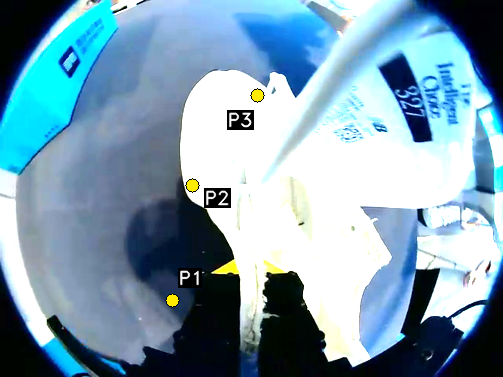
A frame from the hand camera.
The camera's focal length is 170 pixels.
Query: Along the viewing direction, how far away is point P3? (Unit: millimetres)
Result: ~172 millimeters
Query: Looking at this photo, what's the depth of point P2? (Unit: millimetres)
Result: ~144 millimeters
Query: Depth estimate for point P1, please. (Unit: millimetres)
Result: ~137 millimeters
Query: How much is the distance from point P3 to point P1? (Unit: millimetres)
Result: ~251 millimeters
